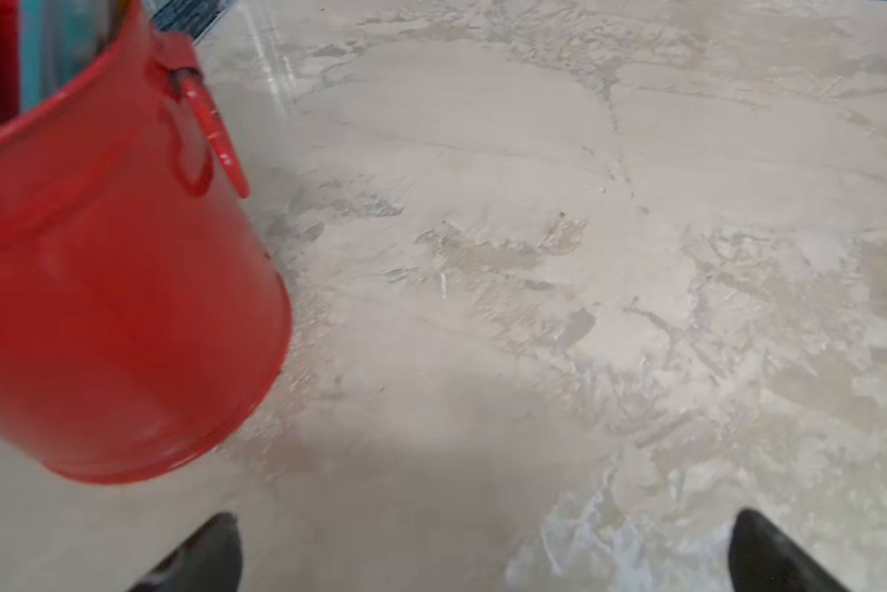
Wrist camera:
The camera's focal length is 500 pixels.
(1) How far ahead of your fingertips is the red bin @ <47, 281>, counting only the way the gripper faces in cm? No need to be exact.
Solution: 3 centimeters
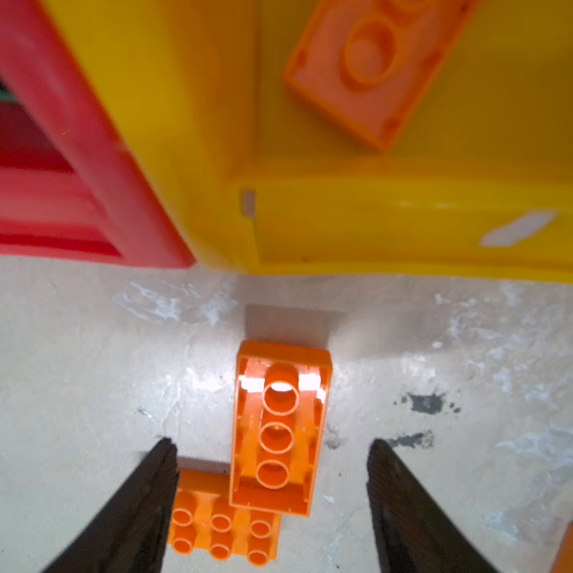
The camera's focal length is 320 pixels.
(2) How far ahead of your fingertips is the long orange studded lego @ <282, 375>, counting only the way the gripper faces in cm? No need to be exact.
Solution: 2 centimeters
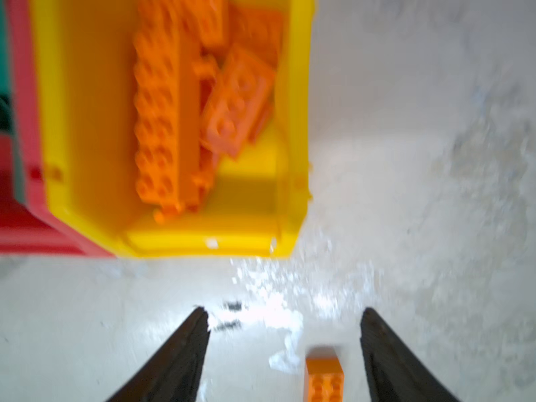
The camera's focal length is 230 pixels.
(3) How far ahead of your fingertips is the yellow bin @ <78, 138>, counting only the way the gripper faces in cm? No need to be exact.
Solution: 5 centimeters
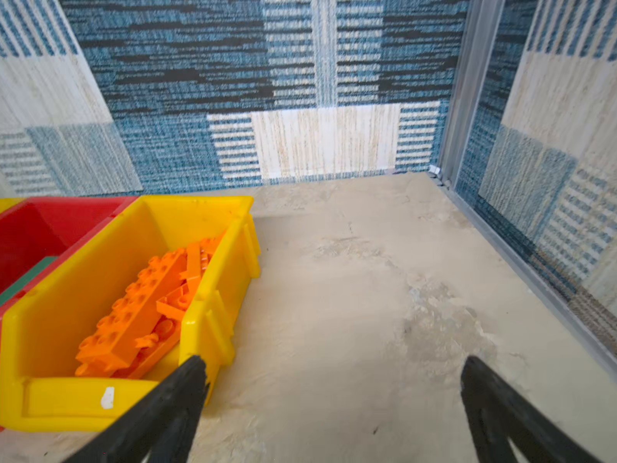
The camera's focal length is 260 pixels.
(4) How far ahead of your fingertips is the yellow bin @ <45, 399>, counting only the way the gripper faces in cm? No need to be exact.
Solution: 4 centimeters
